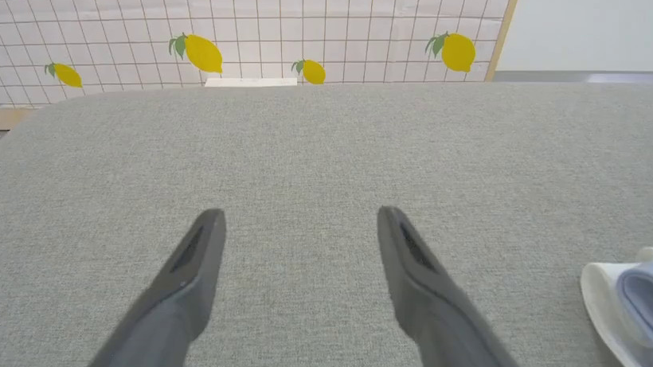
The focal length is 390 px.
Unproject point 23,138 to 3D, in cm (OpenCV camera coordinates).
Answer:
(-29.9, -4.5, 35.2)

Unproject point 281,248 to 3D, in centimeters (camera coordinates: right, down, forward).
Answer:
(-2.8, 4.0, 23.8)

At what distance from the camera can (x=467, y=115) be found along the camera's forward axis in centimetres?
37.6

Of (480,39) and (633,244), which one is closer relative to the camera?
(633,244)

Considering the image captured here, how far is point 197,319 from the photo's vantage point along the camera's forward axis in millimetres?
82

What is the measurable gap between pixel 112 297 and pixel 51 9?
34.28 inches

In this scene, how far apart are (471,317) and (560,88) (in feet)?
1.511

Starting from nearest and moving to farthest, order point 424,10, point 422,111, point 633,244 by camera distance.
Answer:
point 633,244 → point 422,111 → point 424,10

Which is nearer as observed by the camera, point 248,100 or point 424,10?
point 248,100

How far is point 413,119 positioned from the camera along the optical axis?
1.200 ft

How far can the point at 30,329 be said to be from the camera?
0.631ft

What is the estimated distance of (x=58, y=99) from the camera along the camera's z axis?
916mm

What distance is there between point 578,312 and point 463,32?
2.688 ft

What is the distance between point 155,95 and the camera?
41.8 cm

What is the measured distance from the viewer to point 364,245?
0.796 feet

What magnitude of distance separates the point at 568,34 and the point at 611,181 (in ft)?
3.305

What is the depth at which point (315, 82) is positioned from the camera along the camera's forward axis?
3.117 feet
